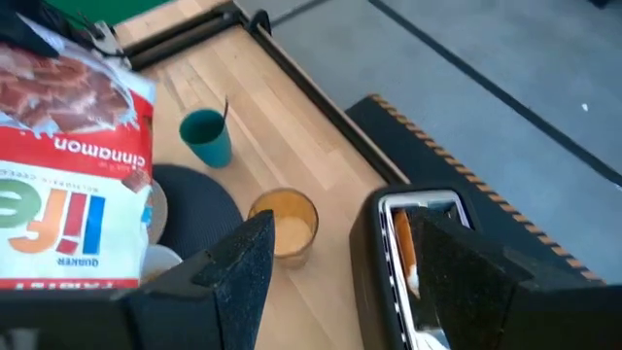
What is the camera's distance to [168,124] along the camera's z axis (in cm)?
66.9

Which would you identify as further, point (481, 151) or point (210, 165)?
point (481, 151)

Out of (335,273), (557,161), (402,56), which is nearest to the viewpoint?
(335,273)

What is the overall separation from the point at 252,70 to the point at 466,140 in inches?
51.35

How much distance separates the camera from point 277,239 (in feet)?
1.565

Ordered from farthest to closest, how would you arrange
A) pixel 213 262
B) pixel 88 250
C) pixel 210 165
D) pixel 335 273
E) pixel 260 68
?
pixel 260 68, pixel 210 165, pixel 335 273, pixel 88 250, pixel 213 262

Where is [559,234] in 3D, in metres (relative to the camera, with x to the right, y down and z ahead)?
(1.112, 0.269, 1.393)

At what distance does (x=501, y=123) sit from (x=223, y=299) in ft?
6.371

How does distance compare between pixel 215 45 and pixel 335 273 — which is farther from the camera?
pixel 215 45

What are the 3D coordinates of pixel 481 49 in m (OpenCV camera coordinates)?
(1.059, -0.776, 1.933)

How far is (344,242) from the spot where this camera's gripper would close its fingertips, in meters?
0.449

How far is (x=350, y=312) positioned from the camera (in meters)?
0.493

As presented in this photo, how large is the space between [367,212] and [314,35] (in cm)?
188.8

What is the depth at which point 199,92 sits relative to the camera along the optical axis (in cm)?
70.7

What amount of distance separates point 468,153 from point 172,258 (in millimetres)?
1529

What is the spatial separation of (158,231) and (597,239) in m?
1.755

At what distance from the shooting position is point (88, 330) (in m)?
0.036

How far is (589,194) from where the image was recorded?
4.840 feet

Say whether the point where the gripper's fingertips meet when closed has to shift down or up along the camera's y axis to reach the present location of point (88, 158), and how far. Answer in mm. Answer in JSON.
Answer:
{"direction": "up", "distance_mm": 37}

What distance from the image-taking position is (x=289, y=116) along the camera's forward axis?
67.1 centimetres

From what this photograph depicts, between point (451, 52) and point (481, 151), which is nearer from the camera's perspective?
point (481, 151)

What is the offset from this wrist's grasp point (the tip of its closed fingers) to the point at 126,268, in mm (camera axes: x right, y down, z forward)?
(-220, 89, 247)

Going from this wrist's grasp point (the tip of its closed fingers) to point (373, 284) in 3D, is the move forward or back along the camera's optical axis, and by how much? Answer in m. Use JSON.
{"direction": "forward", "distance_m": 0.253}

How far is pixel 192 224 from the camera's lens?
0.563 meters

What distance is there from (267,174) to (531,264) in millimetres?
559

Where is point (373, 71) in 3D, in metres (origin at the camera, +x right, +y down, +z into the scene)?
(0.375, -0.612, 1.868)

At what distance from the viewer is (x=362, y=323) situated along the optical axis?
45.7 centimetres
